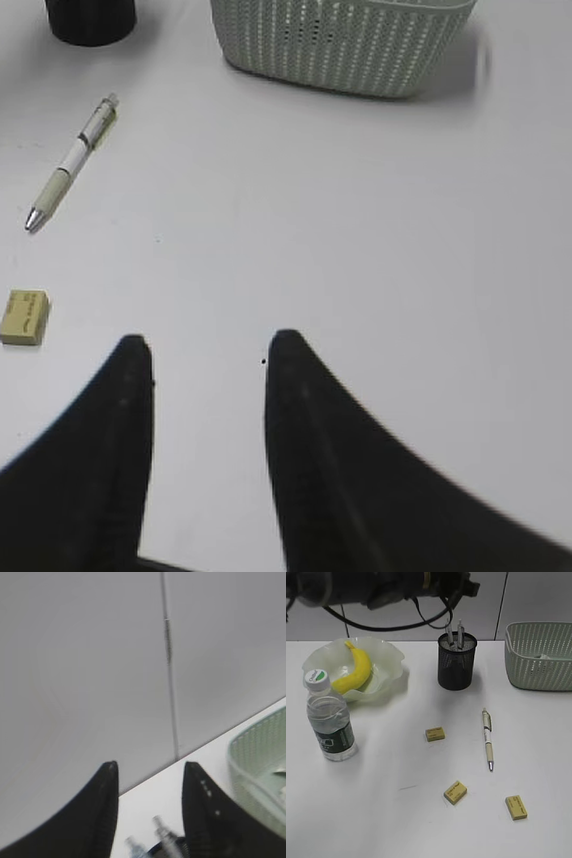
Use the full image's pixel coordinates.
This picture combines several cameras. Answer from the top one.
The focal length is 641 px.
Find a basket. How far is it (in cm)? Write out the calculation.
Location: (347, 20)
Edge pixels: (215, 28), (461, 28)
Size in pixels = 461 - 215 = 246 px
True size: about 17.7 cm
Depth = focal length * true size / size in pixels = 641 * 17.7 / 246 = 46.1 cm
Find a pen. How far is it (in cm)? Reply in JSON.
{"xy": [71, 162], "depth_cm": 44.8}
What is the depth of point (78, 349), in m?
0.364
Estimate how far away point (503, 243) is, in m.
0.415
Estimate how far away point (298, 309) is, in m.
0.382
